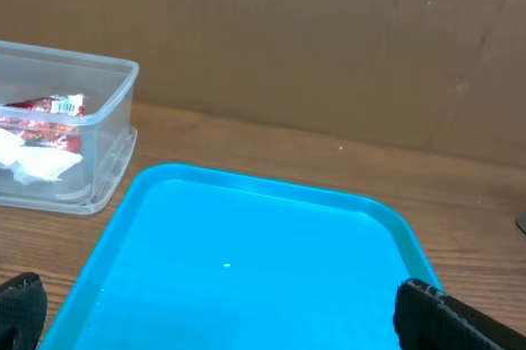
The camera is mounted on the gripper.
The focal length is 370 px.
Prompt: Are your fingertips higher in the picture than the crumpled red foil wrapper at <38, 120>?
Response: no

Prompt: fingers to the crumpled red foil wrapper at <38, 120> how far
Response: around 27.0 cm

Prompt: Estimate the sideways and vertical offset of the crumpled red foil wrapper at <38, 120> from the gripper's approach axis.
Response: left by 15.4 cm, down by 3.0 cm

